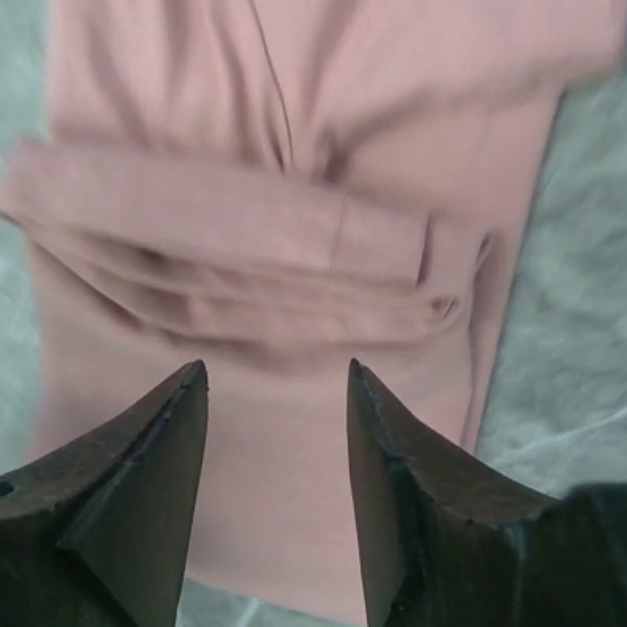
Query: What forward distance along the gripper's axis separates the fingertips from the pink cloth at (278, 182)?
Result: ~8.6 cm
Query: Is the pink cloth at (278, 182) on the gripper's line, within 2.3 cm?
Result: Yes
